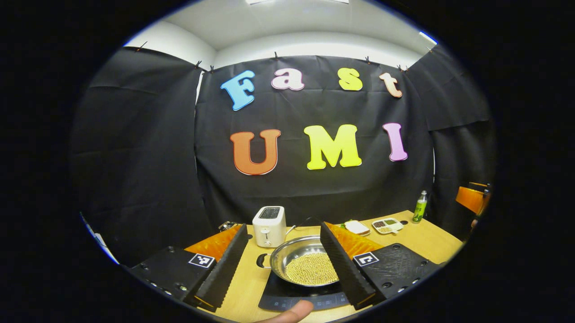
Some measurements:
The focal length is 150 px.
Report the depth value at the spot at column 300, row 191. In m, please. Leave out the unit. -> 0.832
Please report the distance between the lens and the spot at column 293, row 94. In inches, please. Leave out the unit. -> 33.9
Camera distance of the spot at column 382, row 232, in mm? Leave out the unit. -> 498
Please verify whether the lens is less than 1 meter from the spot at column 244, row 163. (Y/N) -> Y
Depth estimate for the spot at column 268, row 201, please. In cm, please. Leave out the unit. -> 83.3
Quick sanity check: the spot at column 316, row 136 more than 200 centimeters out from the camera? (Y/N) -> N
